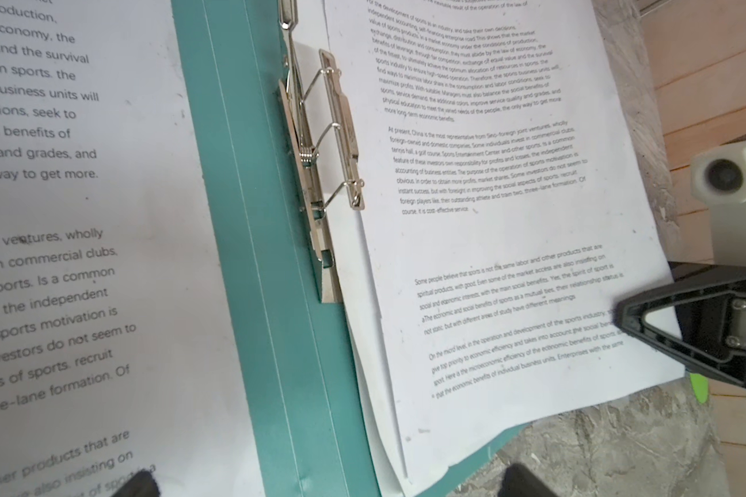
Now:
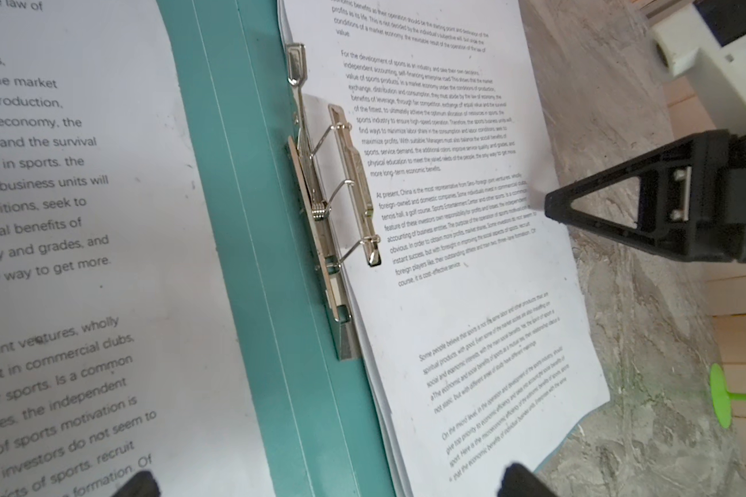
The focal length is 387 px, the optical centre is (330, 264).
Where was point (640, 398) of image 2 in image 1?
hidden
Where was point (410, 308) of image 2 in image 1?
[393, 255]
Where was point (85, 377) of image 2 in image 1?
[72, 281]
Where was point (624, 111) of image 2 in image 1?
hidden
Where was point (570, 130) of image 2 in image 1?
hidden
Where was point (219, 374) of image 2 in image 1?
[203, 294]
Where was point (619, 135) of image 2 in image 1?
hidden
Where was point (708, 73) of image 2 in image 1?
moved
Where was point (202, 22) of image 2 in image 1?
out of view
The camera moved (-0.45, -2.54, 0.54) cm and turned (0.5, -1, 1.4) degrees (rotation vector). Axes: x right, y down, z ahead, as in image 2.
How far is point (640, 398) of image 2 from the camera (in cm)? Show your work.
In image 1: hidden, so can't triangulate
Estimated depth ≈ 35.5 cm
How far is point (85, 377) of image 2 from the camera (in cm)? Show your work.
In image 1: (72, 281)
Lens distortion: small, but non-square pixels can throw off triangulation
Estimated depth ≈ 12.3 cm
